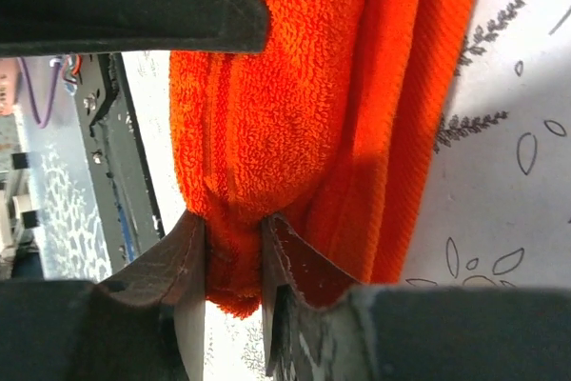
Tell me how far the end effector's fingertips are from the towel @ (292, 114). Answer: 49 mm.
